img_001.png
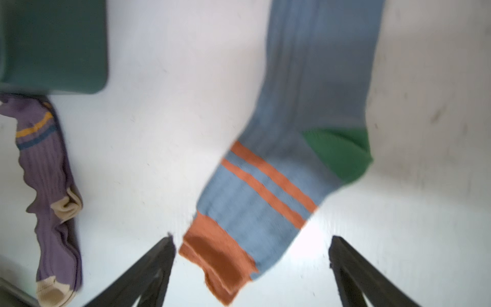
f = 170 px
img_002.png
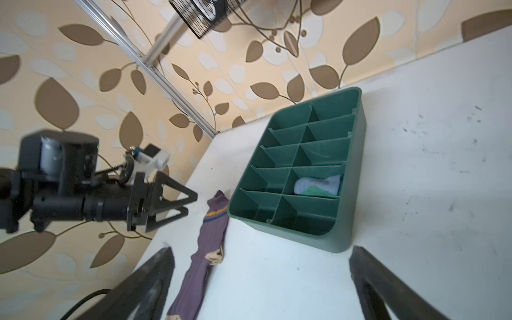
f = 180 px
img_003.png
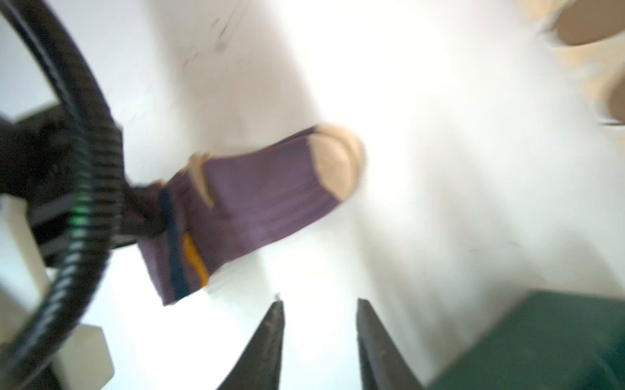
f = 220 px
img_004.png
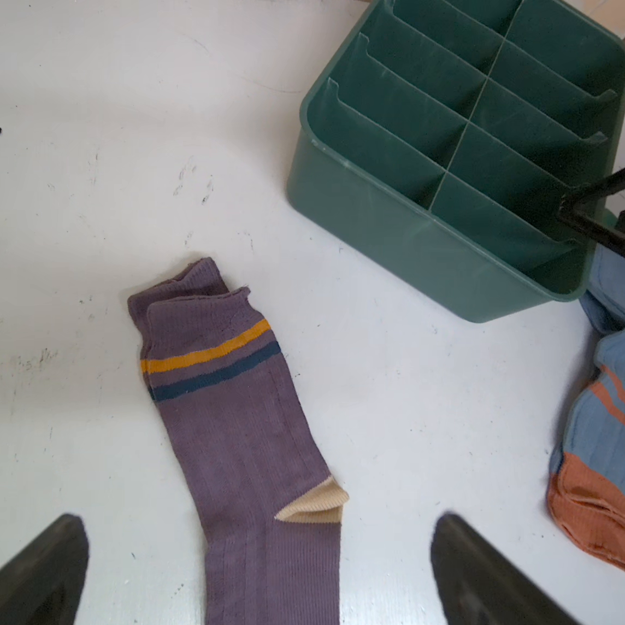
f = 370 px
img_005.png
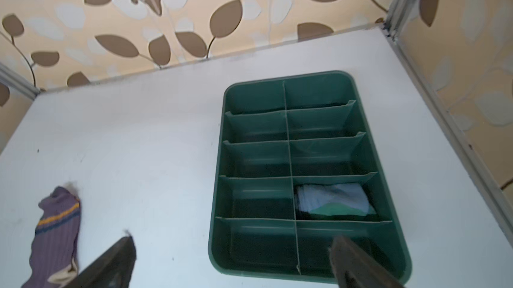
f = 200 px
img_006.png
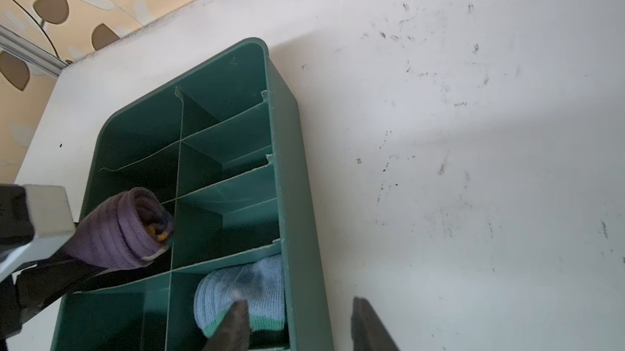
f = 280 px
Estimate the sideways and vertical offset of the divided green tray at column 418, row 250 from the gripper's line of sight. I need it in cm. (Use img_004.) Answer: 12.5 cm right / 1.0 cm up
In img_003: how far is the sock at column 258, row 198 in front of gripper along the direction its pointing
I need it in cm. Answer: 13.2 cm
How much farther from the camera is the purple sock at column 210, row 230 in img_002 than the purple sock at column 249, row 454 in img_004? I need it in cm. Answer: 23.3 cm
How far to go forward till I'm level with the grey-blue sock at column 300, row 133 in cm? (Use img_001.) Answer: 7.3 cm
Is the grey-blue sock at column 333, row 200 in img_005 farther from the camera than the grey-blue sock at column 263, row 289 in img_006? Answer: yes
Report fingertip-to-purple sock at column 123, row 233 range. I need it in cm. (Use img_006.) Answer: 17.1 cm
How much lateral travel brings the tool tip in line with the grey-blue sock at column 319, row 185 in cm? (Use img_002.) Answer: 10.1 cm right
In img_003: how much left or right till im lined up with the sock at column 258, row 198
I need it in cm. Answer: 6.0 cm left
